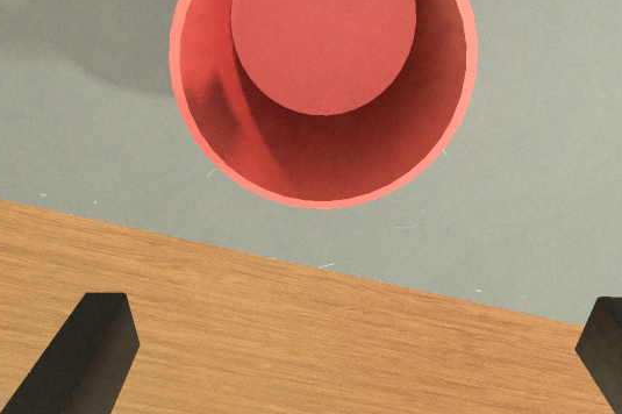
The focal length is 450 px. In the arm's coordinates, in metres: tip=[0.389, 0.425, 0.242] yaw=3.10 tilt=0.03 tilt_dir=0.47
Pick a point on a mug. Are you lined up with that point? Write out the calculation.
Mug: pixel (322, 88)
Spot straight below the gripper: (339, 101)
Error right in the image: about -0.008 m
Error up in the image: about 0.007 m
Image right, in the arm's axes = (cos(yaw), sin(yaw)) = (cos(3.10), sin(3.10)) = (-0.999, 0.042)
Image up, in the arm's axes = (-sin(yaw), cos(yaw)) = (-0.042, -0.999)
Move = error right * image right + error up * image up = -0.008 * (-0.999, 0.042) + 0.007 * (-0.042, -0.999) = (0.008, -0.007) m
Target = tip + move = (0.389, 0.425) + (0.008, -0.007) = (0.397, 0.418) m
Distance to move = sqrt(0.008^2 + (-0.007)^2) = 0.011 m
Lined up (within 0.02 m)? 0.011 < 0.02, so yes
